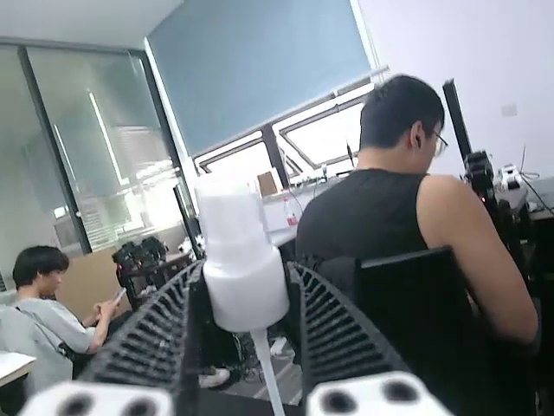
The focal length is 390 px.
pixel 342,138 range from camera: 2.96m.
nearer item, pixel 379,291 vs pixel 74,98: Pixel 379,291.
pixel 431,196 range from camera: 0.74m.
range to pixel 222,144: 3.76m.
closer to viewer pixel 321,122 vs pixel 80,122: Pixel 321,122.
